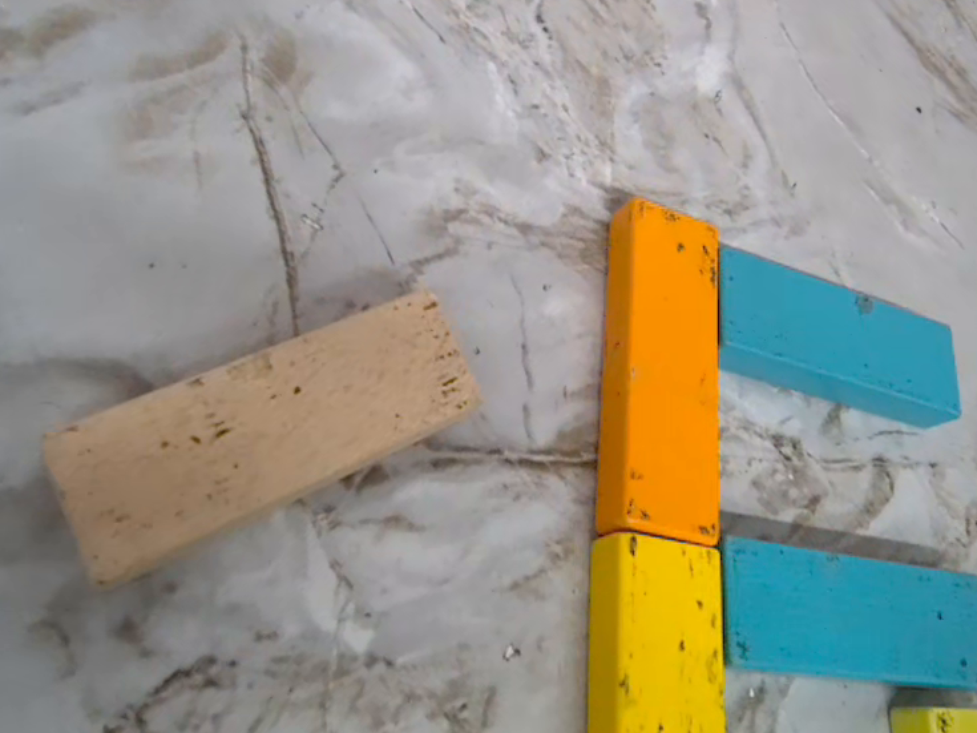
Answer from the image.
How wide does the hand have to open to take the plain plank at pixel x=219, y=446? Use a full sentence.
The width of the plain plank at pixel x=219, y=446 is 0.029 meters.

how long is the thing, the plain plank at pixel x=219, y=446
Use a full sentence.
The real-world length of the plain plank at pixel x=219, y=446 comes to approximately 0.087 meters.

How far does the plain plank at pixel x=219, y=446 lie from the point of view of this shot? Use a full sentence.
The plain plank at pixel x=219, y=446 appears at a camera distance of 0.181 meters.

